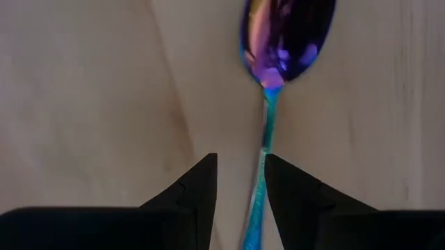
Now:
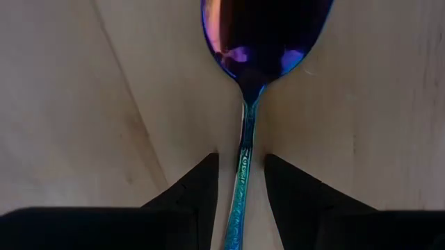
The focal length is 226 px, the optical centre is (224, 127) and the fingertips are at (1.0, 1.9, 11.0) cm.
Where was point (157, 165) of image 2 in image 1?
[193, 158]
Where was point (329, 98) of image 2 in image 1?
[330, 101]
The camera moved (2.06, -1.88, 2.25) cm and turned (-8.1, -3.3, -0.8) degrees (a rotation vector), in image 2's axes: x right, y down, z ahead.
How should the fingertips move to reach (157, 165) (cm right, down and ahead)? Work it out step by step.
In image 1: (193, 158)
Lens distortion: small
With the camera's turn undone = (193, 158) rotated by (8.1, 3.3, 0.8) degrees = (206, 125)
Disparity in x = 206 - 157 = 49 px
Pixels from centre = 206 - 224 = -18 px
Depth = (focal length × move right - pixels from centre × move ahead) / disparity = (226 × 2.06 - (-18) × 2.25) / 49 = (465.56 - (-40.5)) / 49 = 506.06 / 49 = 10.3 cm
Right of the camera = (x - centre x) × depth / focal length = (157 - 224) × 10.3 / 226 = -3.1 cm
Down from the camera = (y - centre y) × depth / focal length = (165 - 127) × 10.3 / 226 = 1.7 cm
From the fingertips = (right, down, depth) - fingertips = (-3.1, 1.7, 10.3) - (1.0, 1.9, 11.0) = (-4.1, -0.2, -0.7) cm
Would closing now pinch that exact spot? maybe
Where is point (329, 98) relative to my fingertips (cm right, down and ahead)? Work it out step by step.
In image 1: (330, 101)
Lens distortion: small
With the camera's turn undone = (330, 101) rotated by (8.1, 3.3, 0.8) degrees = (350, 68)
Disparity in y = 68 - 98 = -30 px
Pixels from centre = 68 - 127 = -59 px
Depth = (focal length × move down - pixels from centre × move ahead) / disparity = (226 × (-1.88) - (-59) × 2.25) / (-30) = (-424.88 - (-132.75)) / (-30) = -292.13 / (-30) = 9.7 cm
Right of the camera = (x - centre x) × depth / focal length = (329 - 224) × 9.7 / 226 = 4.5 cm
Down from the camera = (y - centre y) × depth / focal length = (98 - 127) × 9.7 / 226 = -1.2 cm
From the fingertips = (right, down, depth) - fingertips = (4.5, -1.2, 9.7) - (1.0, 1.9, 11.0) = (3.5, -3.1, -1.3) cm
Would closing now pinch that exact spot? no
